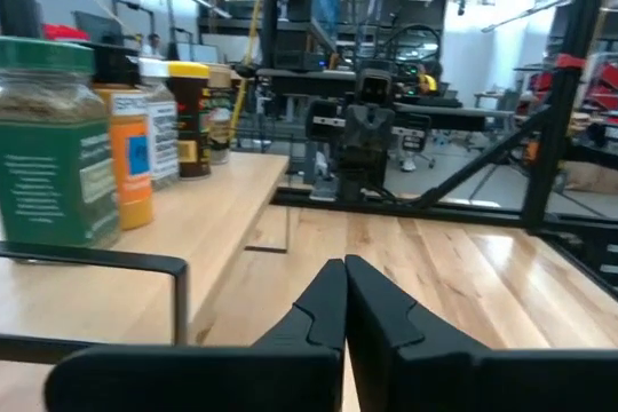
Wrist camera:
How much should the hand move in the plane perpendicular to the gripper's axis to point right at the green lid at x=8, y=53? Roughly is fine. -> The move is 6 inches left and 3 inches up.
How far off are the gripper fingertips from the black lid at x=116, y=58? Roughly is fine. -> The fingertips are 7 inches from the black lid at x=116, y=58.
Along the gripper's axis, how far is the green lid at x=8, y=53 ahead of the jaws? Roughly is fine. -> Still 3 inches.
